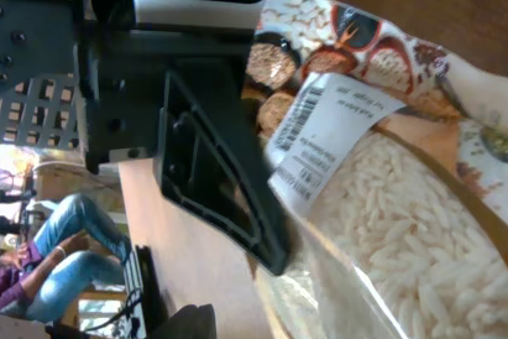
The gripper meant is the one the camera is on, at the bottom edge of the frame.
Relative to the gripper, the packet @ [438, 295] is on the right.
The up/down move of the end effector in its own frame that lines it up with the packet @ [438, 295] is 14mm up.
